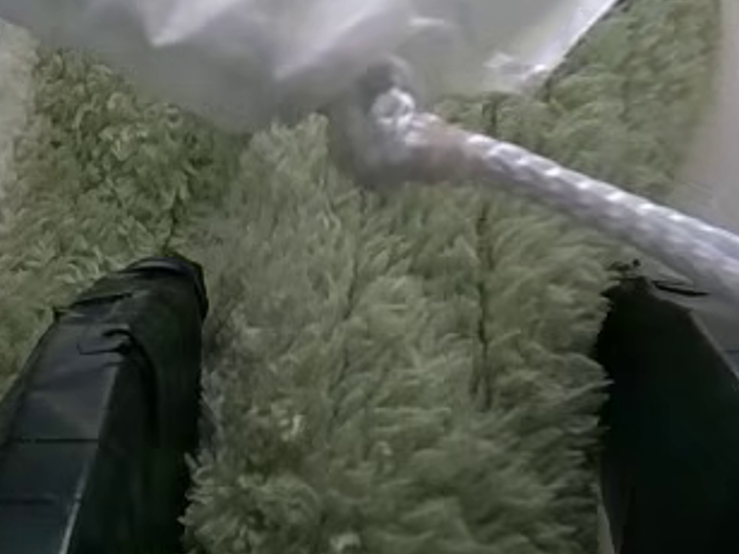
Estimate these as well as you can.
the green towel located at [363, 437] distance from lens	79mm
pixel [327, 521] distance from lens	76mm
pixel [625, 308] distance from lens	79mm
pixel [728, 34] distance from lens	114mm
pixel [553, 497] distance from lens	79mm
